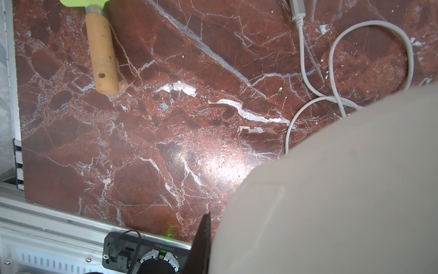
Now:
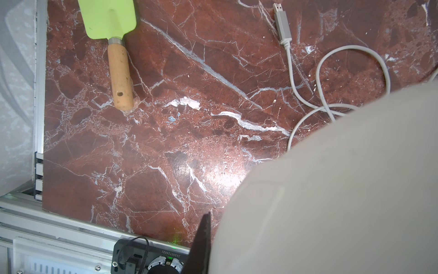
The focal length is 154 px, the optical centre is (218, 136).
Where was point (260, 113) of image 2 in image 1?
[263, 103]
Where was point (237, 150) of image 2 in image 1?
[236, 143]
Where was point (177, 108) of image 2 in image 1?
[170, 94]
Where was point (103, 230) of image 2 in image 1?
[92, 222]
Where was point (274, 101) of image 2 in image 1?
[280, 88]
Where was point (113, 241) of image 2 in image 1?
[104, 233]
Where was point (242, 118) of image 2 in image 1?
[243, 108]
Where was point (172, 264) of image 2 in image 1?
[165, 257]
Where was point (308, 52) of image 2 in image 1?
[323, 32]
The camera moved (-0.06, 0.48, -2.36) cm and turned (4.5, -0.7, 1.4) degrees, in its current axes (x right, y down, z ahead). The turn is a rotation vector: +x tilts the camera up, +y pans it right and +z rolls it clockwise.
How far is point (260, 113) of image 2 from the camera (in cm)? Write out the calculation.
Same point in image 1: (263, 103)
Lens distortion: small
With the camera's turn undone = (263, 103) rotated by (-4.5, 0.7, -1.4) degrees = (264, 114)
Disparity in x = 264 − 260 = 4 px, too small to triangulate
Depth by eye ≈ 23.4 cm
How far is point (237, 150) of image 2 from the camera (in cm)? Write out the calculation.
Same point in image 1: (236, 143)
Lens distortion: small
With the camera's turn undone = (236, 143) rotated by (-4.5, 0.7, -1.4) degrees = (238, 155)
Disparity in y = 155 − 150 = 5 px, too small to triangulate
Depth by eye ≈ 24.5 cm
